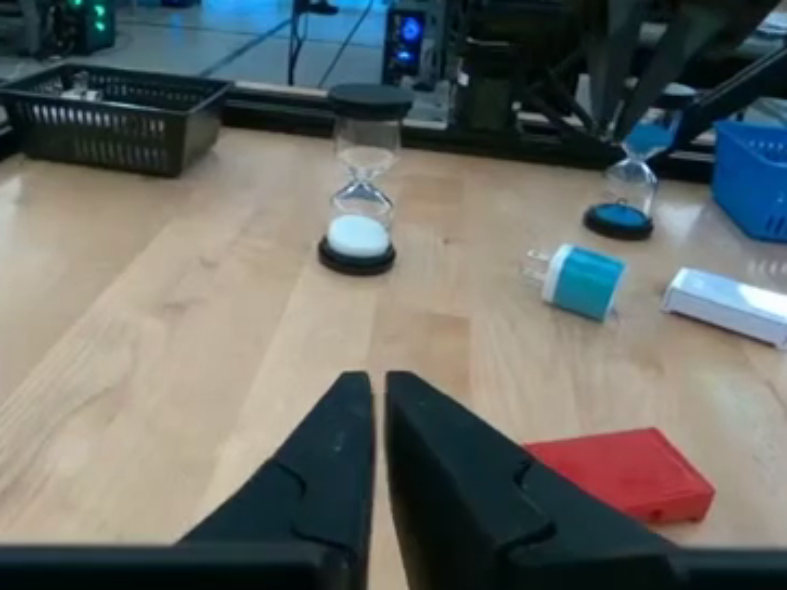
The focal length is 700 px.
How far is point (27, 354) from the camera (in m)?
0.314
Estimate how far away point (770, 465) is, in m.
0.277
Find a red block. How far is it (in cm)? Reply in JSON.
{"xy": [627, 467], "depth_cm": 24.9}
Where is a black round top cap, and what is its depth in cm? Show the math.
Position in the image: (360, 100)
Edge pixels: (330, 103), (413, 103)
Span in pixels = 413 - 330 = 83 px
Actual span ≈ 4.3 cm
Distance = focal length · actual span / span in pixels = 700 · 4.3 / 83 = 36.3 cm
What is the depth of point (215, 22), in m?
4.986
